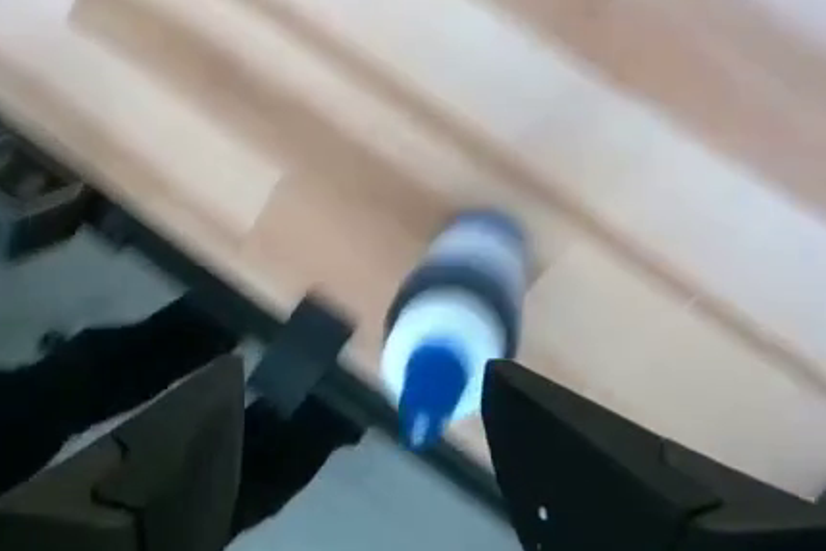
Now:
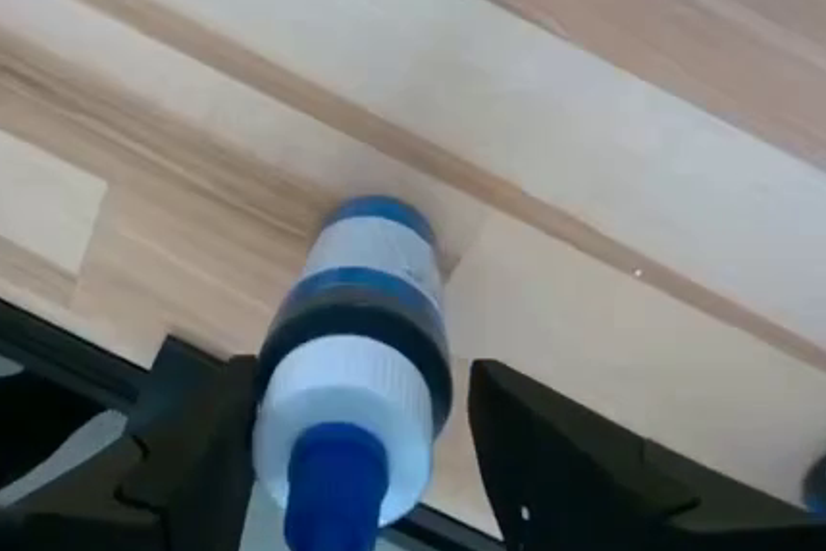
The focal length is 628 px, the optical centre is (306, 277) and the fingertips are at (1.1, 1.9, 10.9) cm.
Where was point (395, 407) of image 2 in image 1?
[477, 355]
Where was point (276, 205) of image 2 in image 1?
[408, 206]
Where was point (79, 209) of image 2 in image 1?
[257, 188]
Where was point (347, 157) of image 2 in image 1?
[470, 177]
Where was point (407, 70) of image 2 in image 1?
[528, 117]
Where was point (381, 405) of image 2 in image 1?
[470, 350]
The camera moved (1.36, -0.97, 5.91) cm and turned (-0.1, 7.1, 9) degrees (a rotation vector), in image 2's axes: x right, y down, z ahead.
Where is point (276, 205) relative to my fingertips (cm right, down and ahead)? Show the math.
Same point in image 1: (408, 206)
Lens distortion: small
Corrected for the turn = (408, 206) rotated by (0.1, -7.1, -9) degrees = (317, 197)
Disparity in x = 317 - 276 = 41 px
Pixels from centre = 317 - 306 = 11 px
Depth = (focal length * move right - pixels from centre * move ahead) / disparity = (628 * 1.36 - 11 * 5.91) / 41 = (854.08 - 65.01) / 41 = 789.07 / 41 = 19.2 cm
Right of the camera = (x - centre x) * depth / focal length = (276 - 306) * 19.2 / 628 = -0.9 cm
Down from the camera = (y - centre y) * depth / focal length = (205 - 277) * 19.2 / 628 = -2.2 cm
Offset = (right, down, depth) - fingertips = (-0.9, -2.2, 19.2) - (1.1, 1.9, 10.9) = (-2.0, -4.1, 8.3) cm
Would closing now pinch that exact spot? no
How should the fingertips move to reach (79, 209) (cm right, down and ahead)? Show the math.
Same point in image 1: (257, 188)
Lens distortion: small
Corrected for the turn = (257, 188) rotated by (0.1, -7.1, -9) degrees = (164, 200)
Disparity in x = 164 - 79 = 85 px
Pixels from centre = 164 - 306 = -142 px
Depth = (focal length * move right - pixels from centre * move ahead) / disparity = (628 * 1.36 - (-142) * 5.91) / 85 = (854.08 - (-839.22)) / 85 = 1693.3 / 85 = 19.9 cm
Right of the camera = (x - centre x) * depth / focal length = (79 - 306) * 19.9 / 628 = -7.2 cm
Down from the camera = (y - centre y) * depth / focal length = (209 - 277) * 19.9 / 628 = -2.2 cm
Offset = (right, down, depth) - fingertips = (-7.2, -2.2, 19.9) - (1.1, 1.9, 10.9) = (-8.3, -4.1, 9.0) cm
Would closing now pinch that exact spot? no
